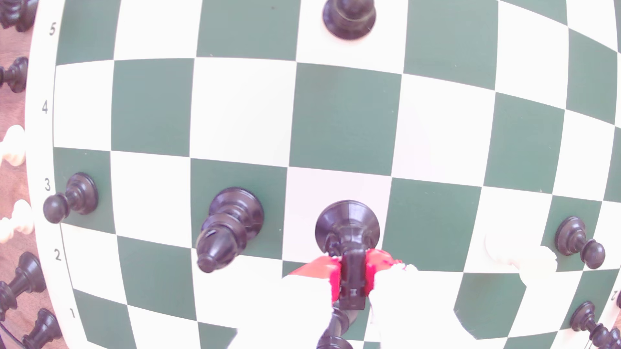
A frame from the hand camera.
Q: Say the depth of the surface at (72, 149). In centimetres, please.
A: 13.8 cm from the camera.
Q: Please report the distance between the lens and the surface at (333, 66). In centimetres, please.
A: The camera is 13.3 cm from the surface at (333, 66).
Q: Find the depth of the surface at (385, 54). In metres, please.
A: I'd say 0.132 m.
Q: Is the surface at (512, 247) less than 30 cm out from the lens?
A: Yep.
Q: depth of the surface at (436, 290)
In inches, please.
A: About 6.1 in.
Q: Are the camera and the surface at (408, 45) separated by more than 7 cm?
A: Yep.
